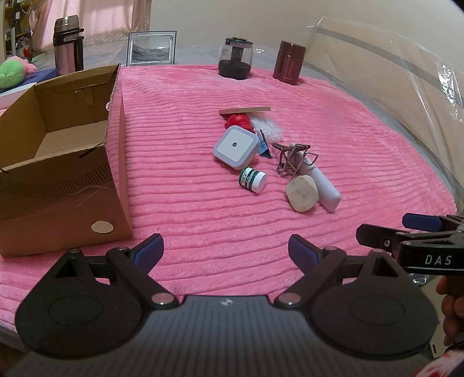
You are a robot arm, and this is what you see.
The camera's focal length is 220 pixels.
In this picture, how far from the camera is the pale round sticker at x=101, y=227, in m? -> 0.199m
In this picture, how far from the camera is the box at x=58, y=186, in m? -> 0.146m
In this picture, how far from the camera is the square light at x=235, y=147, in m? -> 0.345m
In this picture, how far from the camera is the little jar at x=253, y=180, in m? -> 0.306m
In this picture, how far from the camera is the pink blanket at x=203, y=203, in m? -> 0.289m
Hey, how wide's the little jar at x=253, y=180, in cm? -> 3.9cm
